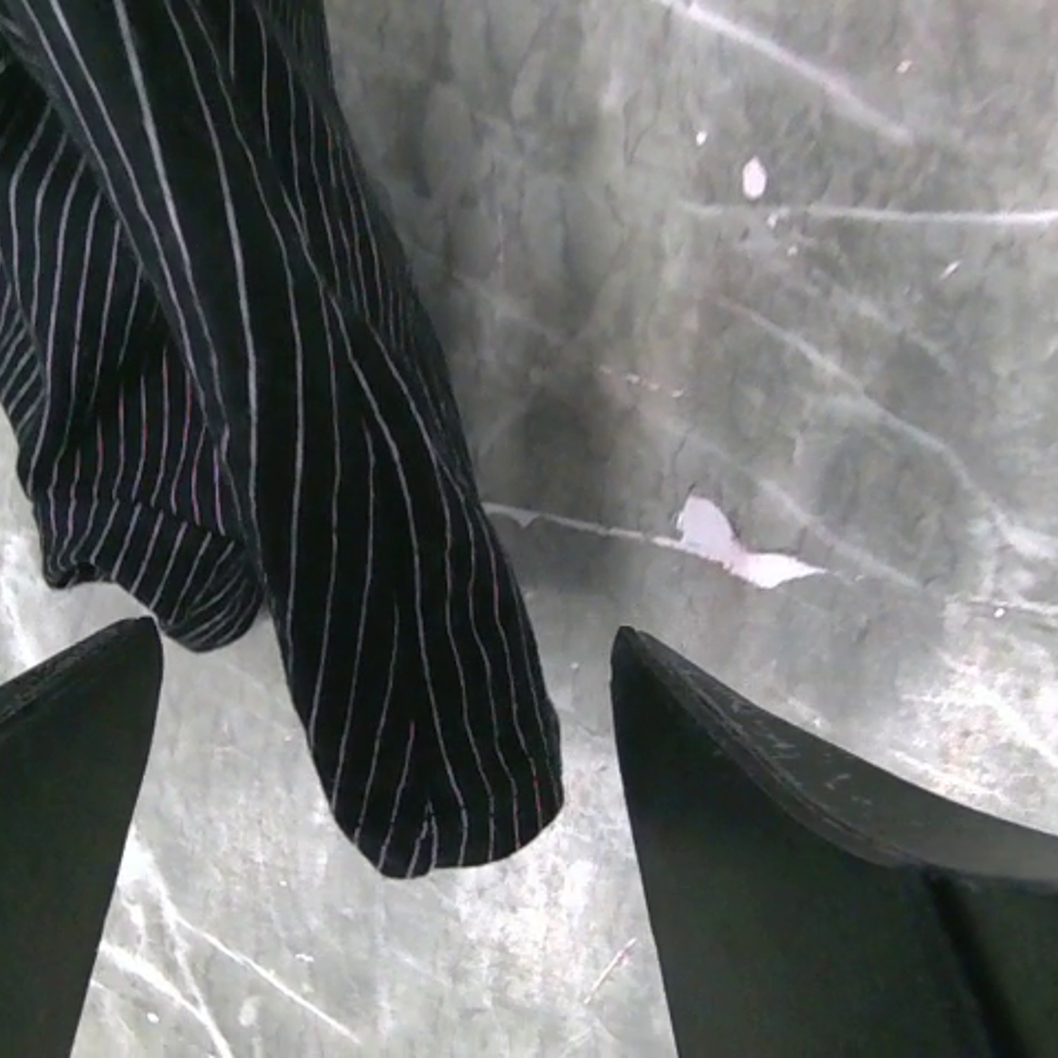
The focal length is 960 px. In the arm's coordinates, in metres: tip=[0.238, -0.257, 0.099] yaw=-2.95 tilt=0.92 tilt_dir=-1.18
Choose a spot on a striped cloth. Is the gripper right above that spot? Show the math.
Striped cloth: at (78, 263)
Spot straight below the gripper: (384, 646)
Error right in the picture ≈ -0.068 m
Error up in the picture ≈ 0.069 m
Picture right, in the arm's axes = (cos(yaw), sin(yaw)) = (cos(-2.95), sin(-2.95)) = (-0.982, -0.190)
Picture up, in the arm's axes = (-sin(yaw), cos(yaw)) = (0.190, -0.982)
Move = error right × picture right + error up × picture up = -0.068 × (-0.982, -0.190) + 0.069 × (0.190, -0.982) = (0.080, -0.055) m
Goal = tip + move = (0.238, -0.257) + (0.080, -0.055) = (0.318, -0.312) m
Length of the move = √(0.080² + (-0.055)²) = 0.097 m
Lined up (within 0.02 m)? 0.097 ≥ 0.02, so no
